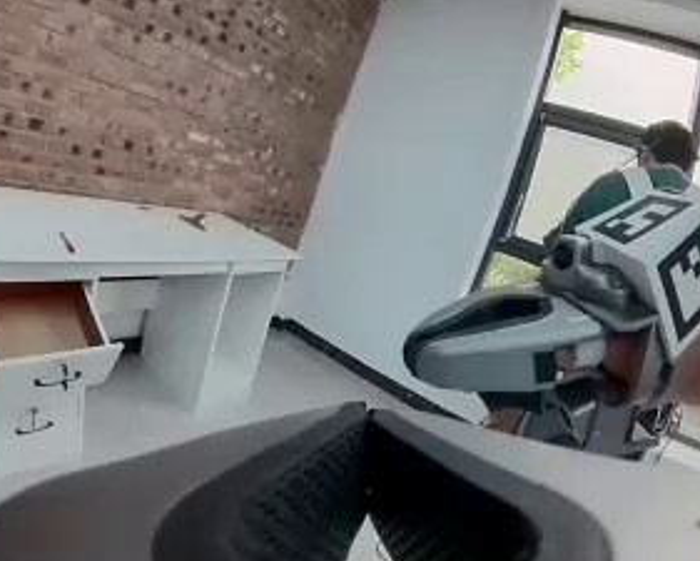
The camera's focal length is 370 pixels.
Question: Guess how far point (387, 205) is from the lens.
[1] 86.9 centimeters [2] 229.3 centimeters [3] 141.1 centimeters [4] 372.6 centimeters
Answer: 2

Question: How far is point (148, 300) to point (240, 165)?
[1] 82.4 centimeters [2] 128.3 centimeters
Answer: 1

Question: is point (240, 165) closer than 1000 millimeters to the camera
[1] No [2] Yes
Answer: 1

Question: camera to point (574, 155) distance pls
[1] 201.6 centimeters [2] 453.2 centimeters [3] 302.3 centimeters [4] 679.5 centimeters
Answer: 1

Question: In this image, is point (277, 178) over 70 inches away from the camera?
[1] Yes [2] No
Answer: 1

